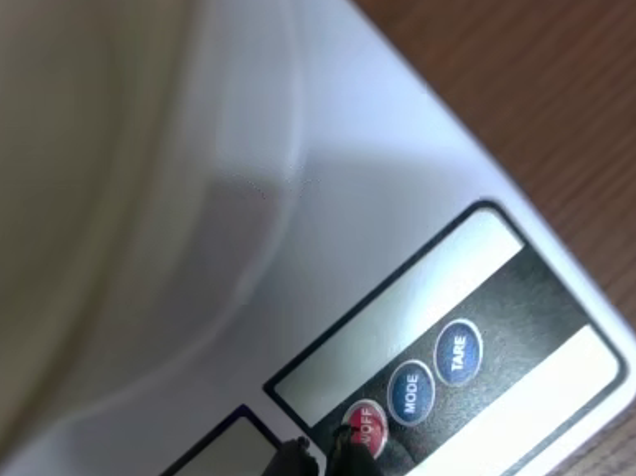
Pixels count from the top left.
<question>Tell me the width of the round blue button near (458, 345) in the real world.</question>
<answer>roughly 0.011 m</answer>
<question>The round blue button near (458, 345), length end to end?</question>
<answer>Somewhere around 0.015 m.</answer>
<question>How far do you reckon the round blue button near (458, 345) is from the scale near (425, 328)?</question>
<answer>About 0.009 m apart.</answer>
